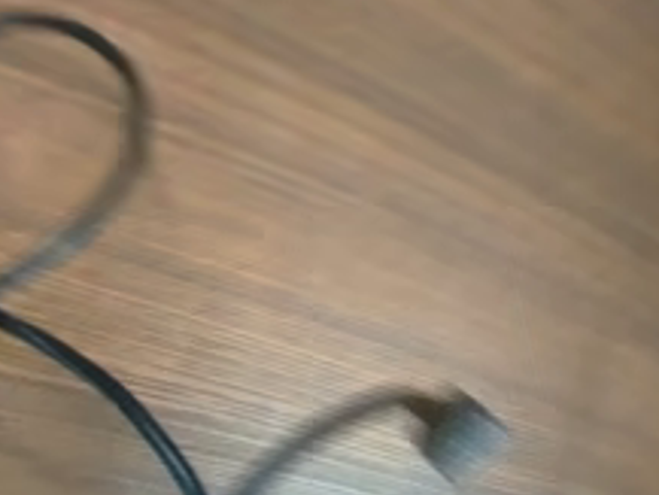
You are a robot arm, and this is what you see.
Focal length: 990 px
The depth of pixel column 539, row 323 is 20.4 inches.
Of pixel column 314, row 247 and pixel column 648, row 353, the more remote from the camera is pixel column 648, row 353.
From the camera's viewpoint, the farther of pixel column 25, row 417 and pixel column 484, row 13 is pixel column 484, row 13.
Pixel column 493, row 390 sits 19.6 inches from the camera.
